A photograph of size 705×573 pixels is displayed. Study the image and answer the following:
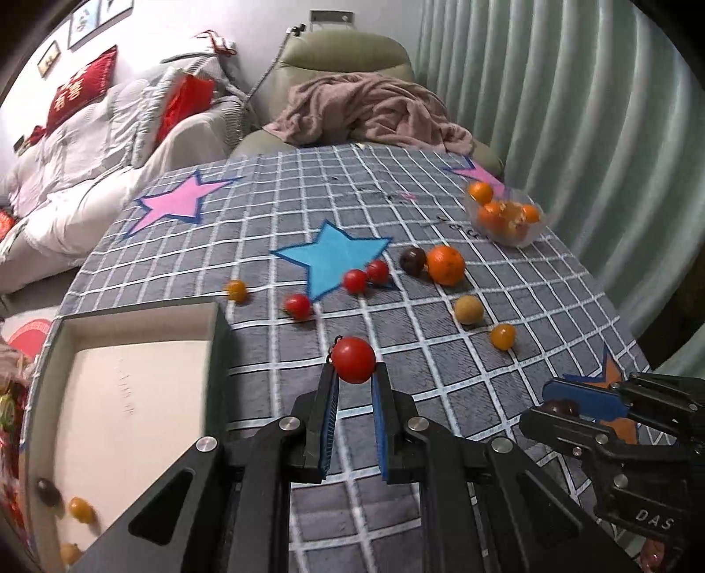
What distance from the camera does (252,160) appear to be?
0.474 meters

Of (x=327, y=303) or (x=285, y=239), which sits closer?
(x=327, y=303)

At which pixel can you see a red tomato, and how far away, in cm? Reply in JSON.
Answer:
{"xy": [353, 358], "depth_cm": 11.2}

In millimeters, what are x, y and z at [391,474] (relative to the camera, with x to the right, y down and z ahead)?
(10, 49, 66)

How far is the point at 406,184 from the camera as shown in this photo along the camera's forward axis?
414 mm

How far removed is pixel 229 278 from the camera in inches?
9.74

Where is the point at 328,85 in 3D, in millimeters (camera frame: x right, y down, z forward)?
(-98, -763, 735)

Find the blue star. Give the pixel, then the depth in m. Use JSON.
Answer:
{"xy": [332, 258], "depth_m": 0.274}

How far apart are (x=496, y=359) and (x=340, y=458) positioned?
0.478ft

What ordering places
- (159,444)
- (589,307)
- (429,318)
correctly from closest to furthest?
(159,444) < (429,318) < (589,307)

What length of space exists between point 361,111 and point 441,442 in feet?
3.222

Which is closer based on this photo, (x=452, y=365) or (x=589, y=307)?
(x=452, y=365)

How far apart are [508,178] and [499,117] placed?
0.267 metres

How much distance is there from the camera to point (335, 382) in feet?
0.351

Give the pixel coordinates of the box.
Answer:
(132,422)

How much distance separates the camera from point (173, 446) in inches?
5.33

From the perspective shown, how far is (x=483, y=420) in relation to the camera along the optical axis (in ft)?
0.550

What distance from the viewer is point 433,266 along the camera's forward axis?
0.799 ft

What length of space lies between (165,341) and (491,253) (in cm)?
35.9

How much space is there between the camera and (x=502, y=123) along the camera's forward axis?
0.773m
